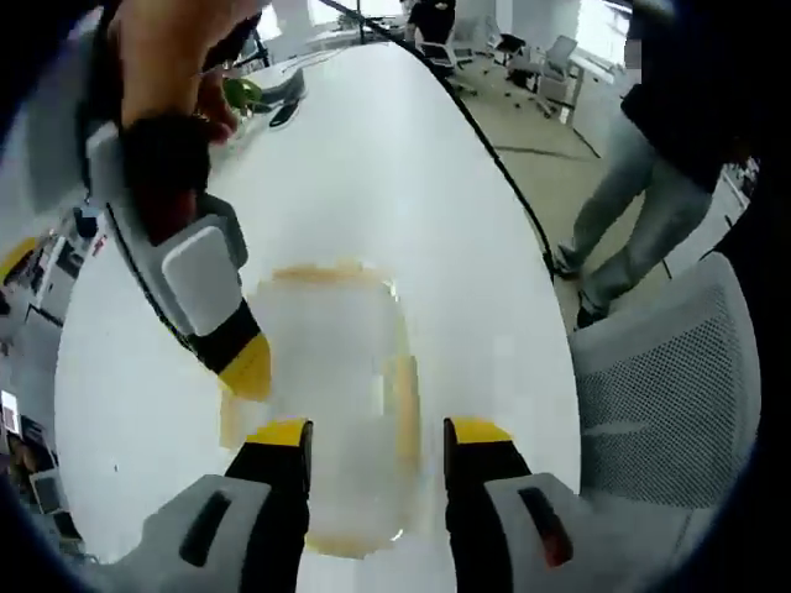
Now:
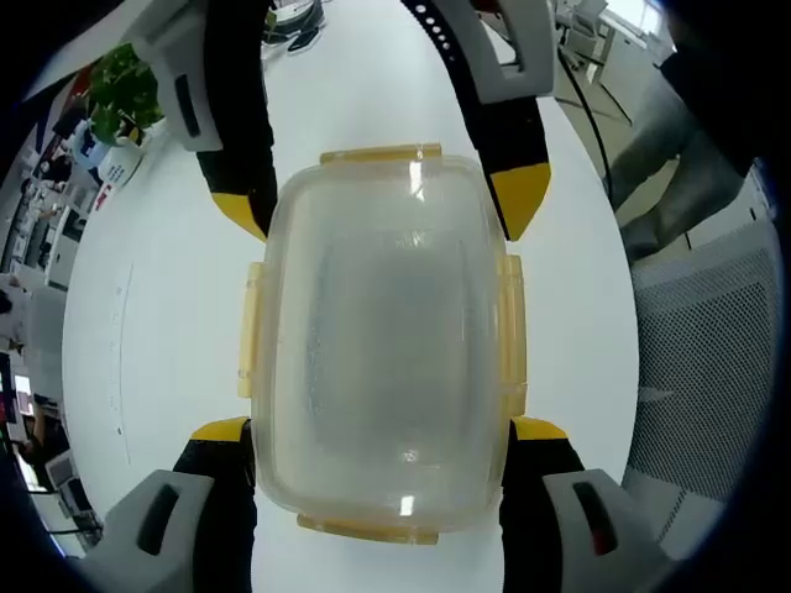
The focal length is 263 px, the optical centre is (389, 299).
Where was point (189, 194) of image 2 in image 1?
hidden
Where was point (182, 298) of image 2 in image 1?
[179, 367]
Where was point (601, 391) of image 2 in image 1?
[533, 447]
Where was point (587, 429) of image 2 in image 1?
hidden
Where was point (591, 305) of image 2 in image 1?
[519, 375]
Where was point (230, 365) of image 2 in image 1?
[220, 426]
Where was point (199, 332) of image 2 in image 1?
[195, 398]
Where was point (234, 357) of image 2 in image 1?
[223, 420]
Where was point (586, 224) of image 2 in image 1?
[518, 300]
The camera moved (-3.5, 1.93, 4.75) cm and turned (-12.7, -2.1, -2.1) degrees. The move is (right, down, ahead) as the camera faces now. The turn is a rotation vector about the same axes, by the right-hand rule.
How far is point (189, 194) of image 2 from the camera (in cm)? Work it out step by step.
In image 1: hidden, so can't triangulate
Estimated depth: about 23.9 cm
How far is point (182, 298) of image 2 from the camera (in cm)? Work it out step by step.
In image 1: (179, 367)
Lens distortion: too large to triangulate
Estimated depth: about 20.3 cm
